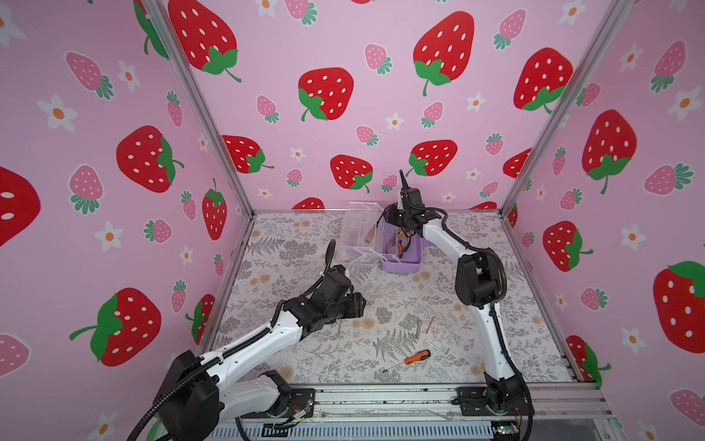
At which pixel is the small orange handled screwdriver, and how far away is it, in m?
(426, 353), 0.825 m
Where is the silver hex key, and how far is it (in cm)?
(433, 345), 85.7 cm
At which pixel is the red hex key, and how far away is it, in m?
(428, 329), 0.894 m
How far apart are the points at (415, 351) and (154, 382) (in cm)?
66.6
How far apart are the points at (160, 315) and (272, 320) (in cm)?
43.1
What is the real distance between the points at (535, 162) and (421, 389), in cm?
92.5
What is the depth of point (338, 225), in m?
1.176
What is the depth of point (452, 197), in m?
1.228
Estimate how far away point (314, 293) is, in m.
0.633
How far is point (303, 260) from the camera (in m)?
1.075
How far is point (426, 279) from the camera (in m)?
1.019
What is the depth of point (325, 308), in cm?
61.7
